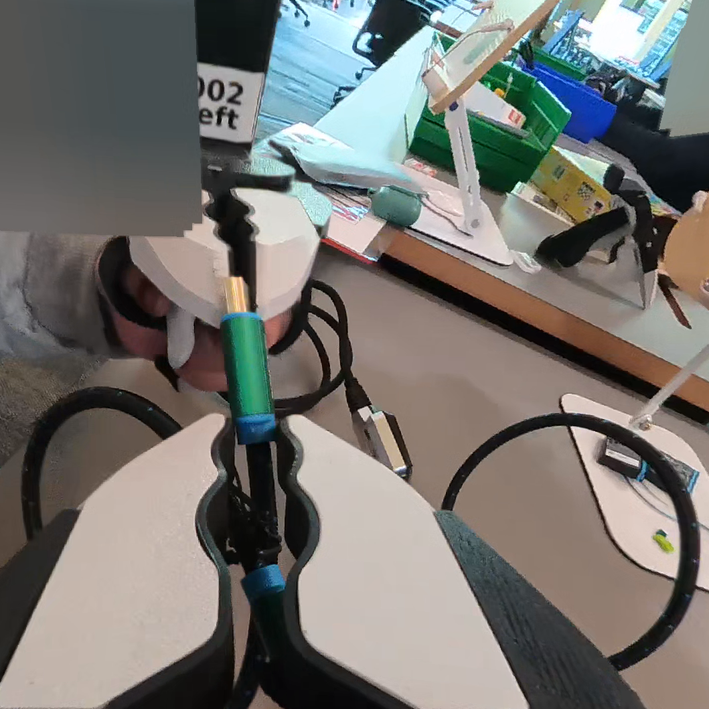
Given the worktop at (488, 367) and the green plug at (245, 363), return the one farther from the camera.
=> the worktop
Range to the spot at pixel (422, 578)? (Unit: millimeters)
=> roughly 80 millimeters
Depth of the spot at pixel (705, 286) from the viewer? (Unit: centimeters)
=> roughly 52.7 centimeters
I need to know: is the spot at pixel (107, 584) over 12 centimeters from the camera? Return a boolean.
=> false
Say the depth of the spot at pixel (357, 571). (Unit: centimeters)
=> roughly 7.9 centimeters
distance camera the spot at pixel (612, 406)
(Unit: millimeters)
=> roughly 678 millimeters
